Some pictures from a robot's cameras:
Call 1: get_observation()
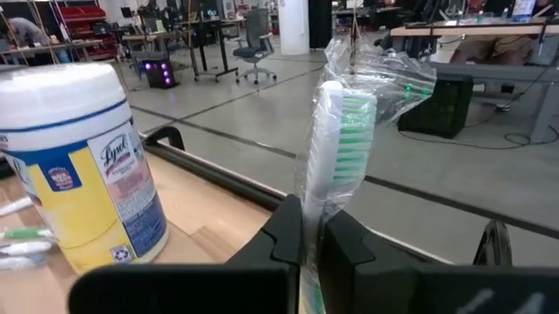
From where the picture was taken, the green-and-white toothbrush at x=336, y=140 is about 0.07 meters away.
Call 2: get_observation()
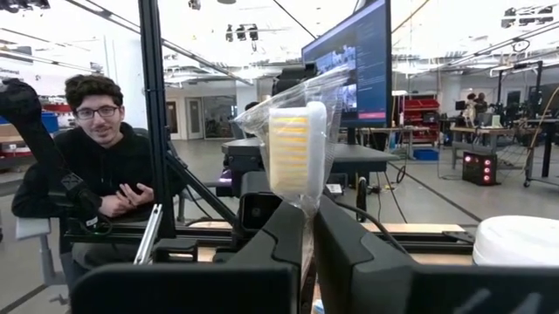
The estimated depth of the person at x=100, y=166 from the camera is 1.01 meters.
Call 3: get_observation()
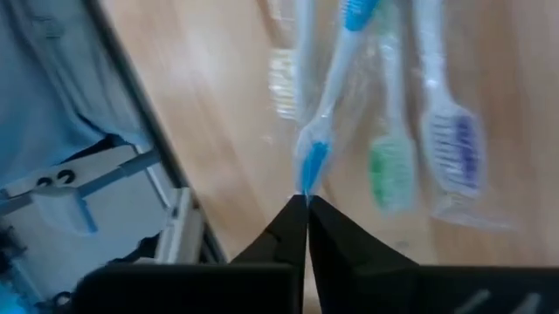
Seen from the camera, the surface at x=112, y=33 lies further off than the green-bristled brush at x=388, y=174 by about 0.06 meters.
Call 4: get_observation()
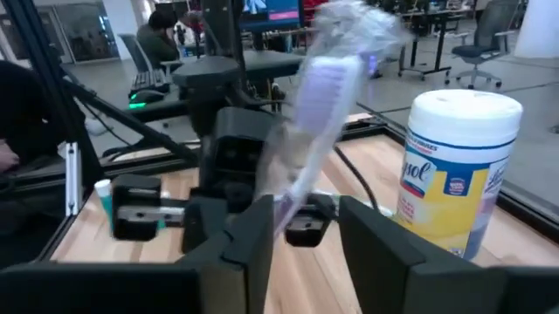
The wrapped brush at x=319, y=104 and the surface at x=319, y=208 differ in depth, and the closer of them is the wrapped brush at x=319, y=104.
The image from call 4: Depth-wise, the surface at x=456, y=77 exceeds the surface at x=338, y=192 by 3.90 meters.
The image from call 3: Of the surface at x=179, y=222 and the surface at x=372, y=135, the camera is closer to the surface at x=372, y=135.
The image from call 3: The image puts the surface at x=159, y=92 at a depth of 0.16 meters.
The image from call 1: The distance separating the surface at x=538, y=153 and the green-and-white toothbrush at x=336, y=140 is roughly 2.88 meters.
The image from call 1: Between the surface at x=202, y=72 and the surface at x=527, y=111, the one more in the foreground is the surface at x=527, y=111.
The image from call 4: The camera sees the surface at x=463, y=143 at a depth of 0.29 meters.
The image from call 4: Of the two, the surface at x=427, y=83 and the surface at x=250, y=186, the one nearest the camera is the surface at x=250, y=186.
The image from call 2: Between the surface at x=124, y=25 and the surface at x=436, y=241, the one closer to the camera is the surface at x=436, y=241.
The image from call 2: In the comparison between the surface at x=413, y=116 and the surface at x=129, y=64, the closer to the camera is the surface at x=129, y=64.
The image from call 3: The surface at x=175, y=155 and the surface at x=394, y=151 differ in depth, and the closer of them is the surface at x=394, y=151.
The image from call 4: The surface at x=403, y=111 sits 3.43 meters from the camera.
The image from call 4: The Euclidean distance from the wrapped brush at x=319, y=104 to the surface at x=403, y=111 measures 3.69 meters.
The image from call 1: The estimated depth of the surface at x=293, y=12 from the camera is 5.83 meters.
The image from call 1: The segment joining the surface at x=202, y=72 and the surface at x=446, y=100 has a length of 4.03 meters.
